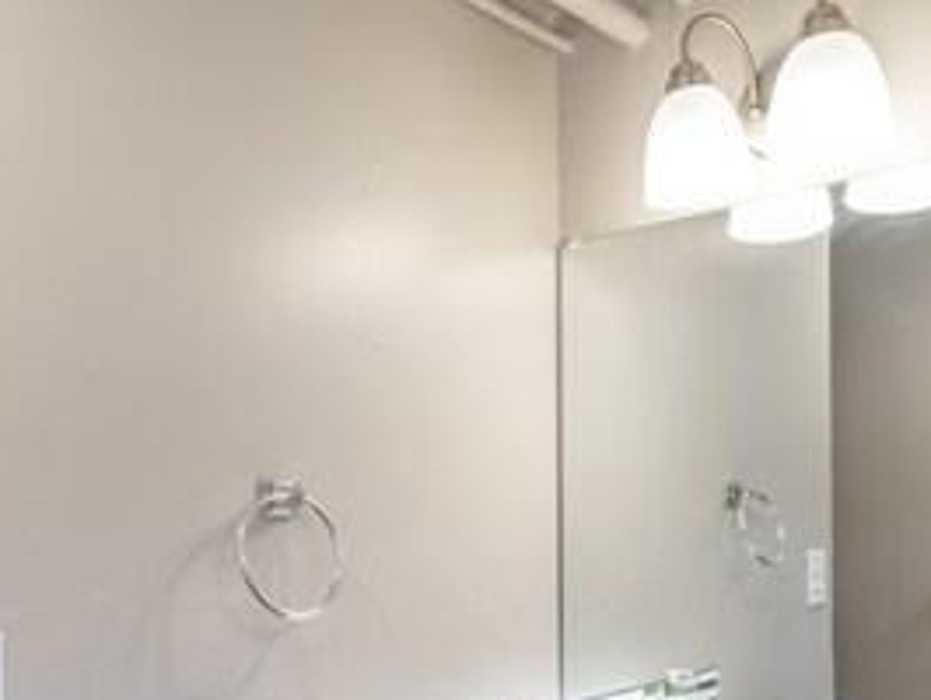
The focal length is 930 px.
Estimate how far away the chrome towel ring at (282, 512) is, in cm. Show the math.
Endpoints: (290, 481), (290, 624)
Physical size ≈ 18.4 cm
Apparent size = 624 - 481 = 143 px
Distance from the camera = focal length * physical size / apparent size = 930 * 18.4 / 143 = 119.7 cm
